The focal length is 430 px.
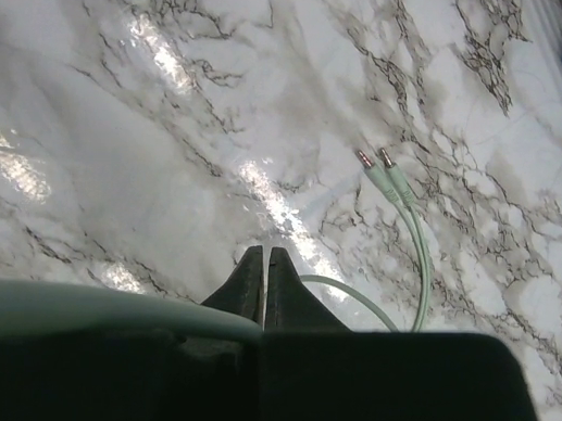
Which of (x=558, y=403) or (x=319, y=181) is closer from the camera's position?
(x=319, y=181)

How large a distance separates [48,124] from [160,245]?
3.63 inches

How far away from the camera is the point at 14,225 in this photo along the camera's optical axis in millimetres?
238

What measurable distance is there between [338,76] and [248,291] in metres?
0.208

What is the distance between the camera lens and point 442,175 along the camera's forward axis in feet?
1.027

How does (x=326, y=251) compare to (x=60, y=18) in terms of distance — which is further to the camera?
(x=326, y=251)

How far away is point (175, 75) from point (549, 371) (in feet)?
1.333

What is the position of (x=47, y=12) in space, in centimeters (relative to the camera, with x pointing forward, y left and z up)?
(22.3, 12.4, 10.5)

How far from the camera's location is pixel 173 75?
0.247 meters

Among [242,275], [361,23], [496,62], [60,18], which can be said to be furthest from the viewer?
[496,62]

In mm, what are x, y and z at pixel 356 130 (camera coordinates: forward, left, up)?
(286, -51, 54)

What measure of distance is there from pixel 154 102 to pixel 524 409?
0.246 meters

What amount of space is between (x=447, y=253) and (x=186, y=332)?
0.288m

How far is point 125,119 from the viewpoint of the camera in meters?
0.244

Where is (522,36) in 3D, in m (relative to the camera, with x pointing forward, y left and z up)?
(0.311, -0.181, 0.131)

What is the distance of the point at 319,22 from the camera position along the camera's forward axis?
10.43 inches

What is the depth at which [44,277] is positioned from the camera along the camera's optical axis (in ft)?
0.810

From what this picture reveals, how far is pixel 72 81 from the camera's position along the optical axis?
0.232 meters

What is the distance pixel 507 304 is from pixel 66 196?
1.125 ft

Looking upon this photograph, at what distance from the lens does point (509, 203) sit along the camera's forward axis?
0.336 meters

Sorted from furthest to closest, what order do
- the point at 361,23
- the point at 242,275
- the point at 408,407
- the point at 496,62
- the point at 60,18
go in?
the point at 496,62
the point at 361,23
the point at 60,18
the point at 242,275
the point at 408,407

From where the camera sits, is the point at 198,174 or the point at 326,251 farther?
the point at 326,251

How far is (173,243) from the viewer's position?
0.265 meters
